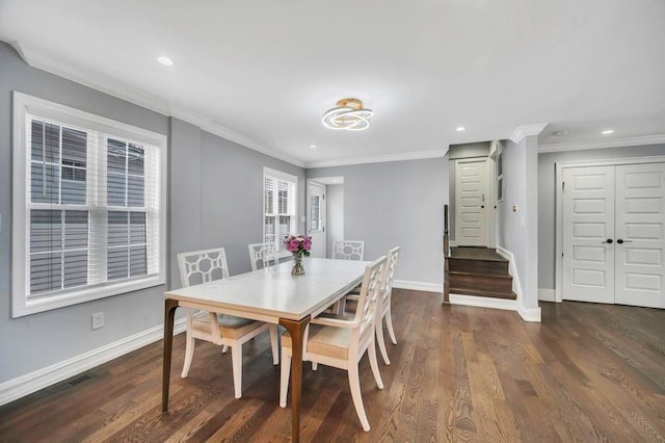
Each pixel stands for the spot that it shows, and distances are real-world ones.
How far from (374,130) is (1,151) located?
135 inches

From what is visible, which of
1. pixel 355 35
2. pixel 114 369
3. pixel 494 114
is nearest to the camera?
pixel 355 35

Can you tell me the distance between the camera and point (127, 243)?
2561 millimetres

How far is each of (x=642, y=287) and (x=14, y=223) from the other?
7062 mm

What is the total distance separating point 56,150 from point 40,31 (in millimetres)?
820

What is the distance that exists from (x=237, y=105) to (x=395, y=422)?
310 cm

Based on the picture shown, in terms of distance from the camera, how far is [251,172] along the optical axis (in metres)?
4.15

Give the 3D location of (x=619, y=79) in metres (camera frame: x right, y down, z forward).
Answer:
(2.43, -1.20, 2.22)

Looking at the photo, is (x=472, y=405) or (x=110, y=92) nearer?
(x=472, y=405)

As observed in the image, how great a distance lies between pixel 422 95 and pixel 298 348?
2.43m

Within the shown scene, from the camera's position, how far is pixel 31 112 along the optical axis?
1.94m

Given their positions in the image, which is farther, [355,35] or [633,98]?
[633,98]

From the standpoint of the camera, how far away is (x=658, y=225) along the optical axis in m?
3.74

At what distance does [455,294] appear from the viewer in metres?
4.05

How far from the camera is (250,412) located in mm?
1725

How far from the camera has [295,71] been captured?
2.13m

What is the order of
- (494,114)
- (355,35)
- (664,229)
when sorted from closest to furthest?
(355,35), (494,114), (664,229)

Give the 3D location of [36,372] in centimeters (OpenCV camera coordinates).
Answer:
(-217, 111, 193)

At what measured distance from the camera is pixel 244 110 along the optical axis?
295 cm

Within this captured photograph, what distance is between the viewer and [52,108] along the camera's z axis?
6.69 feet

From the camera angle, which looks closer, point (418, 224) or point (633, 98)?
point (633, 98)

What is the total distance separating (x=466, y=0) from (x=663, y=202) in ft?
15.3

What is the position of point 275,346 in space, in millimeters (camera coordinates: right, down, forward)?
(-498, 1102, 2316)
